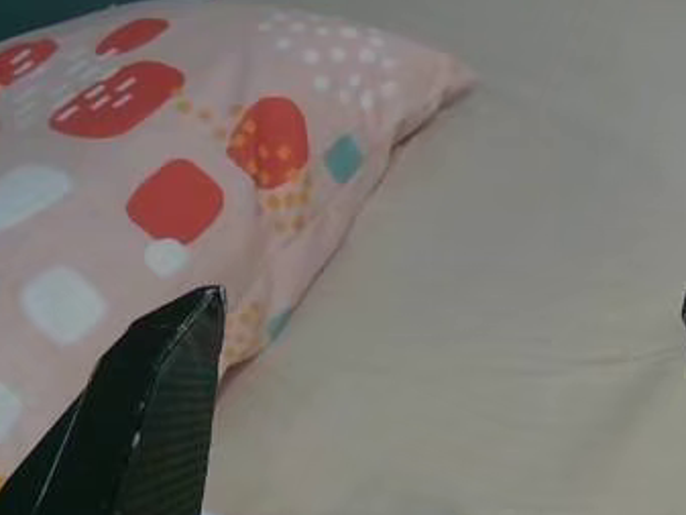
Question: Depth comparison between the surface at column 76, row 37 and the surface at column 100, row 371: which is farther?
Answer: the surface at column 76, row 37

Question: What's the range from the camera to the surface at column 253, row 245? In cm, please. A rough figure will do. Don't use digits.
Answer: fifty-two centimetres

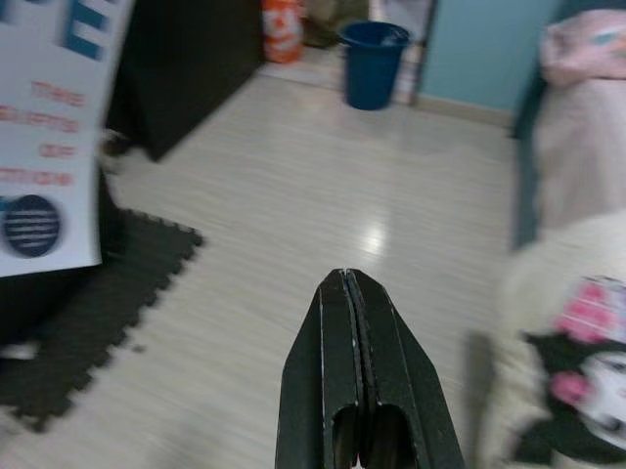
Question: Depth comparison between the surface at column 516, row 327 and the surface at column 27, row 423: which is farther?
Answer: the surface at column 27, row 423

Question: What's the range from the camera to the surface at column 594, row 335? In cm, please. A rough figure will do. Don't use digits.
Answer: forty-five centimetres

